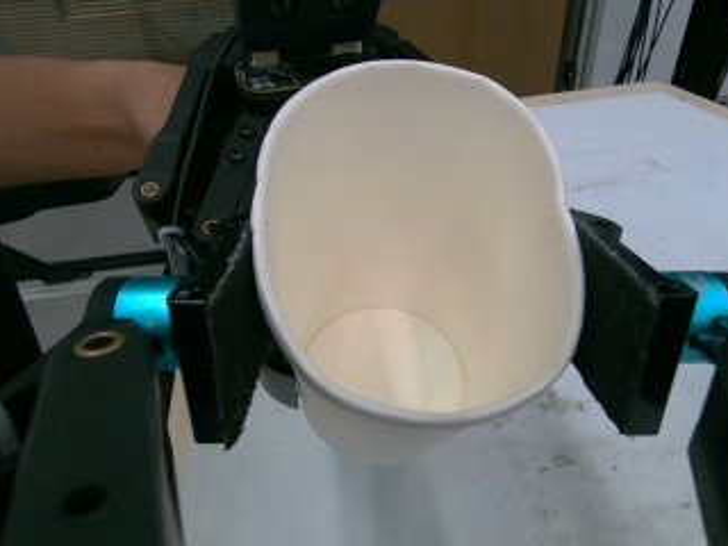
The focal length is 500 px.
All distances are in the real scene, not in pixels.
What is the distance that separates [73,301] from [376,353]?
1560 millimetres

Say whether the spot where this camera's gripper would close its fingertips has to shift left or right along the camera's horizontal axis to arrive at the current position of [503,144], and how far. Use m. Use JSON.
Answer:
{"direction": "right", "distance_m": 0.018}

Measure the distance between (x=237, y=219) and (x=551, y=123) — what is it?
1.529 feet

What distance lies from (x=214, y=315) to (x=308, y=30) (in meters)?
0.11

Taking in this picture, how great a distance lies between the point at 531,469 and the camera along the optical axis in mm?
206

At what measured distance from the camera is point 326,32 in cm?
15.2

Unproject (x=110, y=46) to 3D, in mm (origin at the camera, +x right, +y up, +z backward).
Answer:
(-830, 742, -1618)

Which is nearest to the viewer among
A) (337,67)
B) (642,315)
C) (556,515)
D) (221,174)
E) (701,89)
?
(642,315)

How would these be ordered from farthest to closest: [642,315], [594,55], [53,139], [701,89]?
1. [594,55]
2. [701,89]
3. [53,139]
4. [642,315]

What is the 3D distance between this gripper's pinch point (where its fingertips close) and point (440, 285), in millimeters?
25

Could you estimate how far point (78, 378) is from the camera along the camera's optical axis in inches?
2.51

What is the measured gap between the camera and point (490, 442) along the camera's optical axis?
218mm

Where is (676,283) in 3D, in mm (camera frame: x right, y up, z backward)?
(48, -2, -74)

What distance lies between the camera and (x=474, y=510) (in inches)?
7.64

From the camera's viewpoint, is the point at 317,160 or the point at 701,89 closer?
the point at 317,160

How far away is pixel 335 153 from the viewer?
0.10m

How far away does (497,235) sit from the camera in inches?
4.33

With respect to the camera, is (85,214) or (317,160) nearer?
(317,160)

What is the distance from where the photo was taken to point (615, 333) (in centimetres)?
8.3

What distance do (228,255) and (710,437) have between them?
0.264ft

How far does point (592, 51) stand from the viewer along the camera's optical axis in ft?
5.91

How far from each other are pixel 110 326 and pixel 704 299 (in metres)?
0.09

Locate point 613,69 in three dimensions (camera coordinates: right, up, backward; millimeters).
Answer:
(942, 770, -1843)

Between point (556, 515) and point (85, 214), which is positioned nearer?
point (556, 515)

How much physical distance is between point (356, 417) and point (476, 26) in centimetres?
190.5

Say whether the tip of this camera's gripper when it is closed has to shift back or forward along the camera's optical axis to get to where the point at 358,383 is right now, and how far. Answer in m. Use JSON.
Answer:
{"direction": "forward", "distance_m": 0.020}

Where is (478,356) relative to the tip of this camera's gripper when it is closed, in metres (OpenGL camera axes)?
(0.018, -0.014, -0.011)
